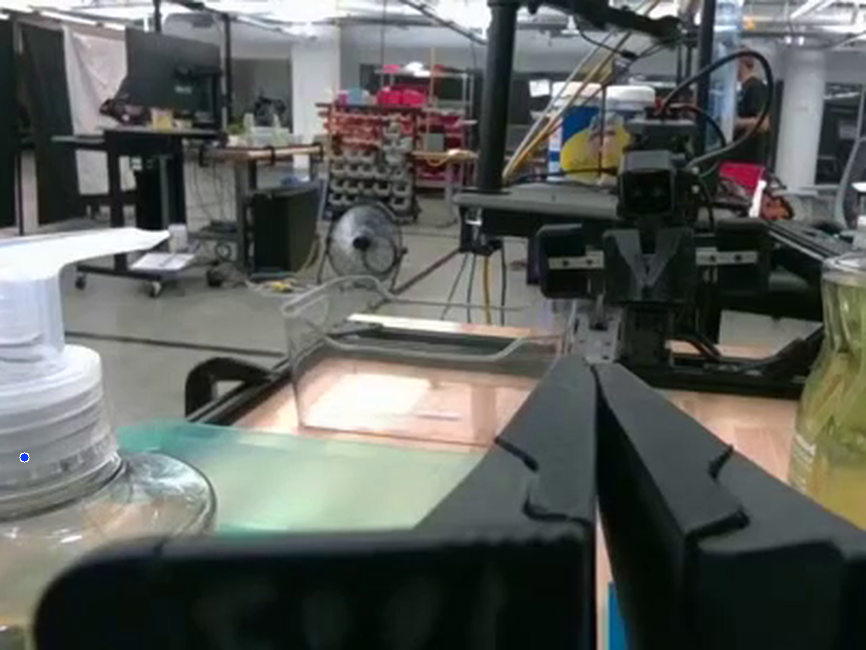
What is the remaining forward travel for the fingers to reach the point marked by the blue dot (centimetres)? 1.0 cm
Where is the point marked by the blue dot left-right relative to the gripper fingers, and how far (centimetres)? left by 10.4 cm
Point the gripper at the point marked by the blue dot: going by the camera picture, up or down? down
